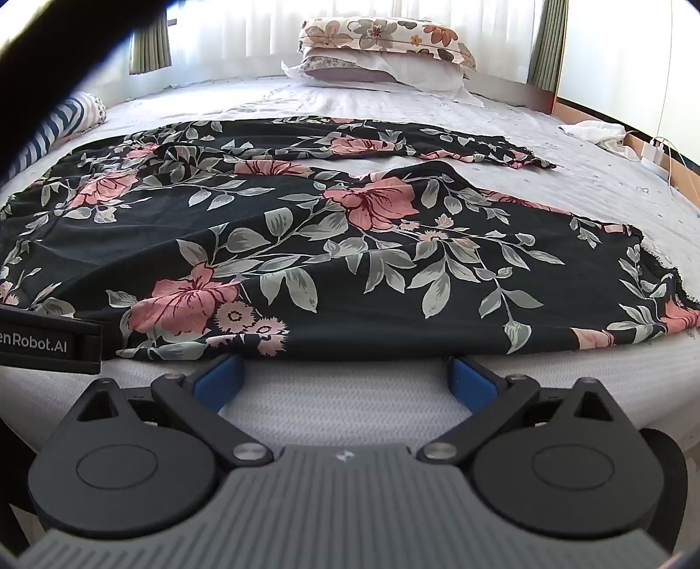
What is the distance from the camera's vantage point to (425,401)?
5.56 inches

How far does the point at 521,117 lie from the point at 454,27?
790 mm

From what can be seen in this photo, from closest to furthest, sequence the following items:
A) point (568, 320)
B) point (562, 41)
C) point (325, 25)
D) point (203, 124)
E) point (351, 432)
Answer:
point (351, 432) → point (568, 320) → point (203, 124) → point (325, 25) → point (562, 41)

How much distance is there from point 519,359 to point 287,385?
0.123 meters

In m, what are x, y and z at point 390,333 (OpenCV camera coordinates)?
(0.021, 0.028, 0.156)

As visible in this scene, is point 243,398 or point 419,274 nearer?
point 243,398

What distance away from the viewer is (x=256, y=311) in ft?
0.579

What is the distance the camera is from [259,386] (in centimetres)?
14.5

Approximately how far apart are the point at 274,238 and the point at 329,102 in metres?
0.724

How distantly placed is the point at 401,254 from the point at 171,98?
1357 millimetres

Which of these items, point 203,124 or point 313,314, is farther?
point 203,124

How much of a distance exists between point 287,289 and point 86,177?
375 millimetres

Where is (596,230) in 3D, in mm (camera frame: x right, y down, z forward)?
(300, -55, 306)

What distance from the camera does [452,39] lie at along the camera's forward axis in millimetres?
1017

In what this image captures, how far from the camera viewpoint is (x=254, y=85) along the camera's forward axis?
1.199m

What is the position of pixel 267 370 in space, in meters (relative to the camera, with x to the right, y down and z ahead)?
(-0.038, 0.045, 0.152)

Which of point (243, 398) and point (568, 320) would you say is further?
point (568, 320)

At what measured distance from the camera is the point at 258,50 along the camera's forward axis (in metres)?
1.428

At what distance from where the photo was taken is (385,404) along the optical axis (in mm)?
140

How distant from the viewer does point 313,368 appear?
0.506 ft

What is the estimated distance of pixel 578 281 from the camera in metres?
0.219

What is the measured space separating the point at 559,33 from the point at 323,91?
1.465m

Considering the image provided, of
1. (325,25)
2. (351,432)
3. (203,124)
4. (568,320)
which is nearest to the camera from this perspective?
(351,432)
